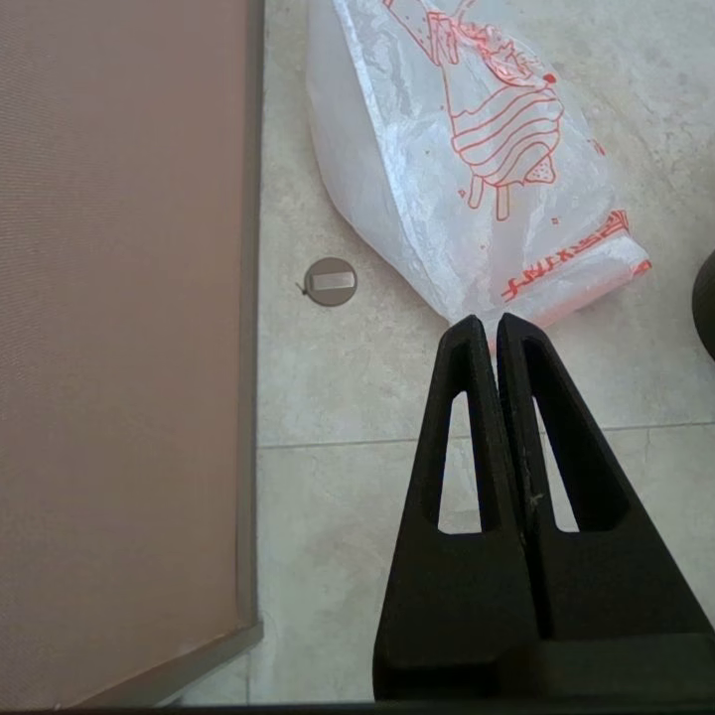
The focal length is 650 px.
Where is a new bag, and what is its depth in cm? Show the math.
Location: (478, 168)
Edge pixels: (337, 209), (574, 91)
Size in the image = √((574 − 337)² + (209 − 91)²) = 265 px
Real size ≈ 29.8 cm
Distance from the camera = focal length × real size ÷ size in the image = 650 × 29.8 ÷ 265 = 73.1 cm
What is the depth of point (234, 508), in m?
0.575
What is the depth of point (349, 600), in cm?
62.0
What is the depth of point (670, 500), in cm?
67.8
